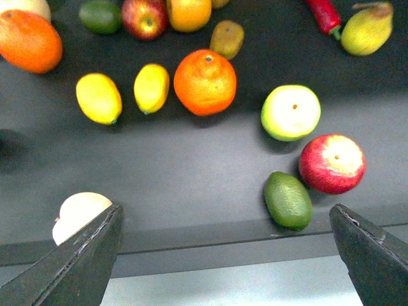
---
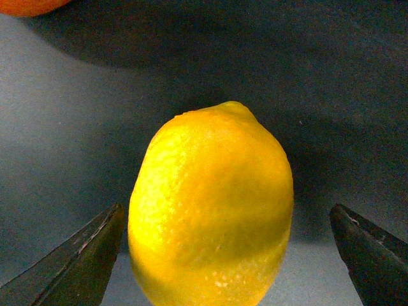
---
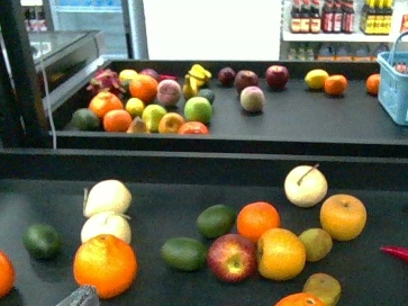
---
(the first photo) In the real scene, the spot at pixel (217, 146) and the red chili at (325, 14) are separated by 13.0in, point to point.
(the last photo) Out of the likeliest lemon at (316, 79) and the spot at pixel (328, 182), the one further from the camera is the likeliest lemon at (316, 79).
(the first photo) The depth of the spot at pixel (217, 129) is 16.5in.
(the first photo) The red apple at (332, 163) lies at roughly 13.2in from the camera.
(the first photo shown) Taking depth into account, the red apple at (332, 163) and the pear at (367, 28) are 10.0in apart.
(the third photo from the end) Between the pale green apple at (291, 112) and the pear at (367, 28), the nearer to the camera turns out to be the pale green apple.
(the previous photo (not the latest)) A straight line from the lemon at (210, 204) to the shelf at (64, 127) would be 3.8in long.
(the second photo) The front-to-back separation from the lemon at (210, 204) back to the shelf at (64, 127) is 2.3in.
